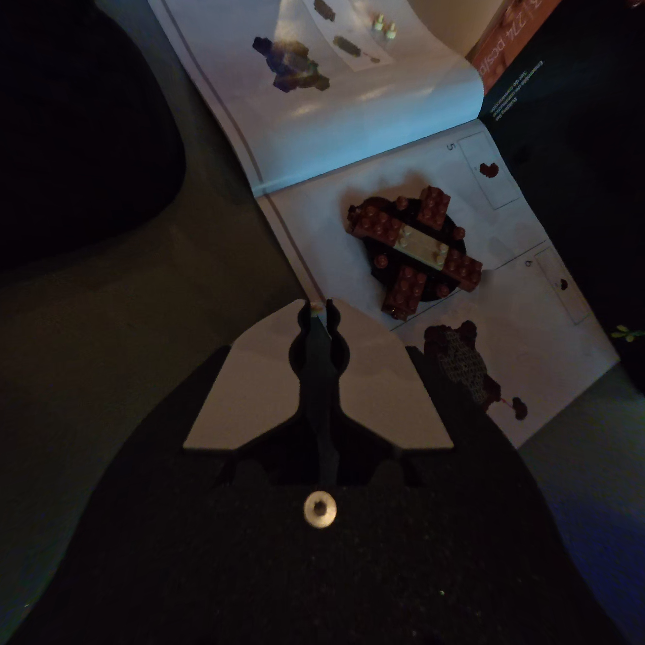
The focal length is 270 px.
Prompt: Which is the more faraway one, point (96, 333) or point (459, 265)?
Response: point (459, 265)

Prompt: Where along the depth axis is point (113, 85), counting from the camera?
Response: ~12.8 centimetres

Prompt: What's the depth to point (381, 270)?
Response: ~15.4 centimetres

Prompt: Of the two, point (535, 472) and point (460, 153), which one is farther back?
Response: point (460, 153)

